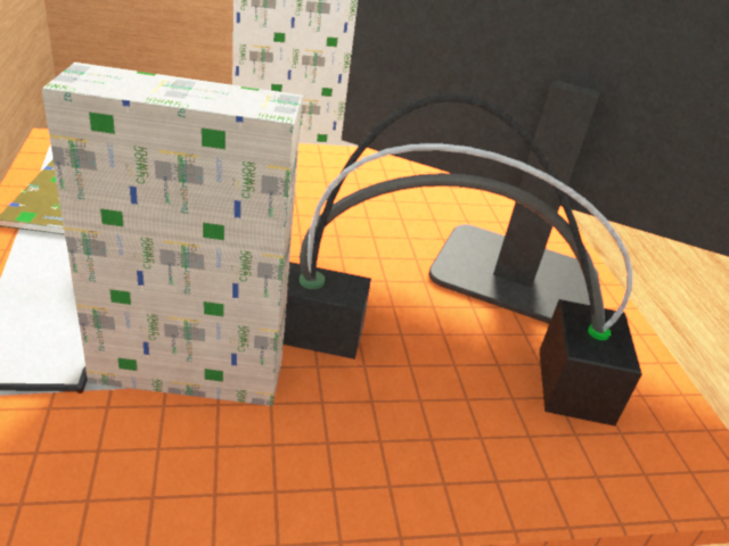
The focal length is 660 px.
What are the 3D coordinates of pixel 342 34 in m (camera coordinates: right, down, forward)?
(-0.068, -0.732, 2.035)

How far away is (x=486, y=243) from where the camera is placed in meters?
0.978

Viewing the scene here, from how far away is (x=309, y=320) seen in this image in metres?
0.731

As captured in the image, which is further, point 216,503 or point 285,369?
point 285,369

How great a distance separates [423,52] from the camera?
821mm

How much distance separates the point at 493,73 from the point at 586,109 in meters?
0.120

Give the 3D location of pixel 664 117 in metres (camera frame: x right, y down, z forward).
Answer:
(0.341, -0.176, 0.753)

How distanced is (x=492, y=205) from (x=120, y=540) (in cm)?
76.6

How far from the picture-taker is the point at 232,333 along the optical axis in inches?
24.70

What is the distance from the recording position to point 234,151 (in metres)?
0.517

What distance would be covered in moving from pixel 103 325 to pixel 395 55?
0.481 metres

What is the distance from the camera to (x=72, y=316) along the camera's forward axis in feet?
2.465

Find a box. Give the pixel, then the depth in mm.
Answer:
[177,228], 561 mm

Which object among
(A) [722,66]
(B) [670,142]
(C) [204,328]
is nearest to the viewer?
(C) [204,328]

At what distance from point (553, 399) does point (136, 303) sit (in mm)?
440

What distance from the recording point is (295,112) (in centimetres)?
52.0

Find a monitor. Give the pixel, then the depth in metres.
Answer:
(583, 105), 0.754 metres

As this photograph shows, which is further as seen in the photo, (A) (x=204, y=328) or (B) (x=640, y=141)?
(B) (x=640, y=141)

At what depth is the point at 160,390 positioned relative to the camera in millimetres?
677
